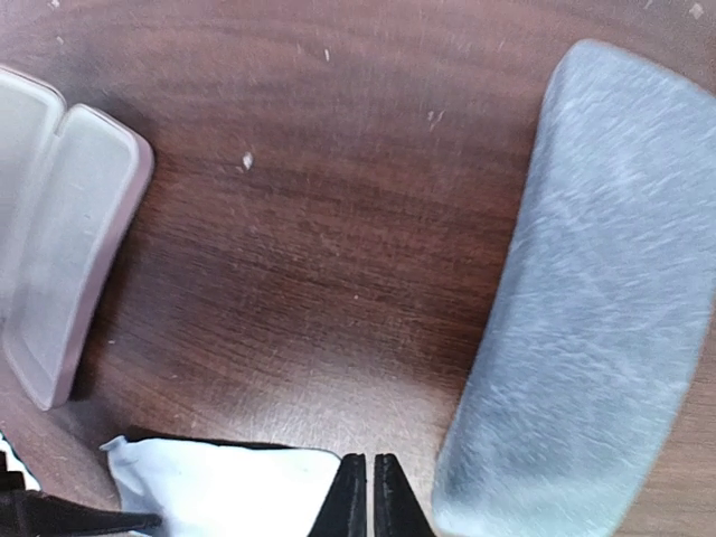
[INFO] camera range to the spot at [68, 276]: 16 centimetres.
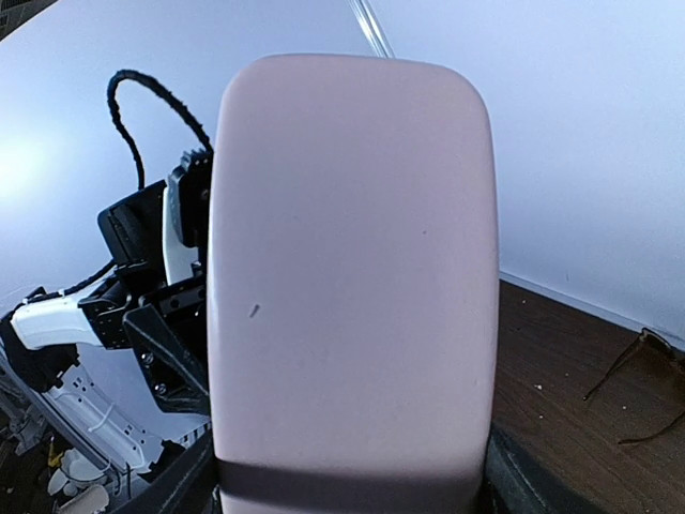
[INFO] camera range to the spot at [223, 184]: 8 centimetres.
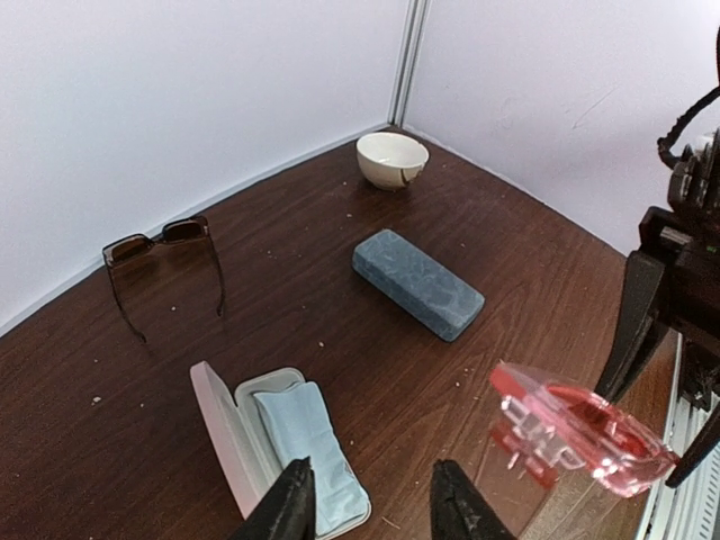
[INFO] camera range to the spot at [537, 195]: 72 centimetres.
